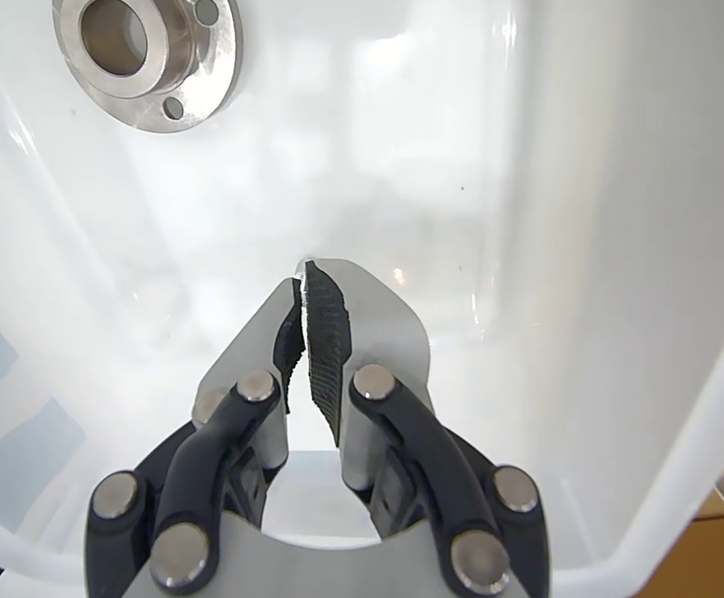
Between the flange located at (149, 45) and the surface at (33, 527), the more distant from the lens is the surface at (33, 527).
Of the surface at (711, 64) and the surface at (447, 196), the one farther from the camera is the surface at (447, 196).
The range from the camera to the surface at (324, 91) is 0.124 m.
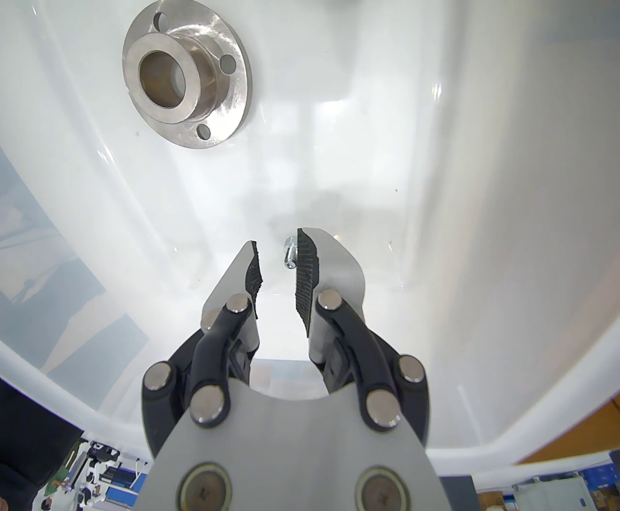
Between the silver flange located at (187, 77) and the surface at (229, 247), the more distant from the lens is the surface at (229, 247).
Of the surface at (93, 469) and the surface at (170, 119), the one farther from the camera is the surface at (93, 469).
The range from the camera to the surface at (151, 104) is 0.088 m.
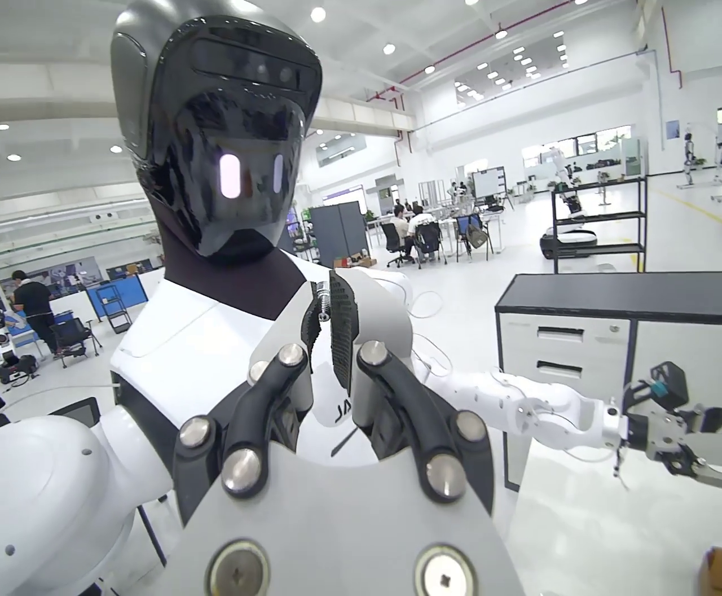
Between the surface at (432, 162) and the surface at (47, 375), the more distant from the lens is the surface at (432, 162).
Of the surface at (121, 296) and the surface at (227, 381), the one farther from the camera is the surface at (121, 296).
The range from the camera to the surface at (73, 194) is 4.717 m.
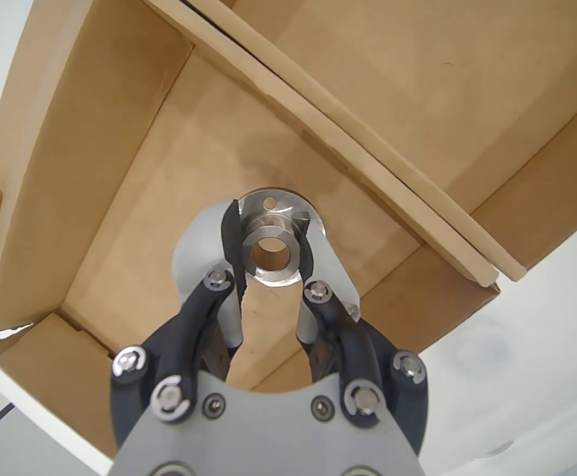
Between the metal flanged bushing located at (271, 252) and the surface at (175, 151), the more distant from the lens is the surface at (175, 151).
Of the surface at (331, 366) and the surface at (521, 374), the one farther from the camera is the surface at (521, 374).
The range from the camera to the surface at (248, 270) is 0.131 m.
